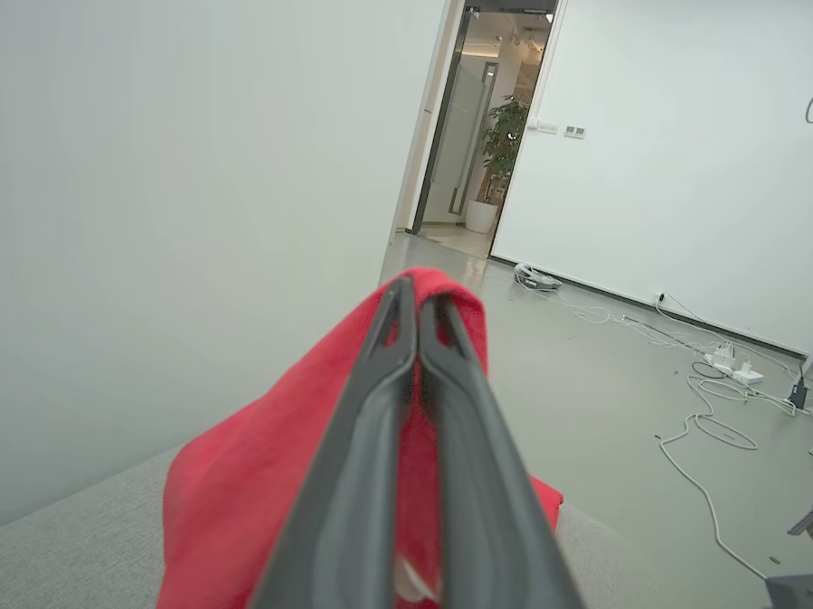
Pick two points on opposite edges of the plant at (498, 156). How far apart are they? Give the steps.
Actual span ≈ 113.7 cm
Endpoints: (487, 203), (513, 95)
Span in pixels = √((513 - 487)² + (203 - 95)²) = 111 px
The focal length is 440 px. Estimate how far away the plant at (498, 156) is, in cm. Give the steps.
Distance = focal length × actual span / span in pixels = 440 × 113.7 / 111 = 450.7 cm
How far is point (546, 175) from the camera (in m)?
3.870
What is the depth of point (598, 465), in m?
1.364
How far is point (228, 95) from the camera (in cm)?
65.6
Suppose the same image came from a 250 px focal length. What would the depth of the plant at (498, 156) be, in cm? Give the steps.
Distance = focal length × actual span / span in pixels = 250 × 113.7 / 111 = 256.1 cm
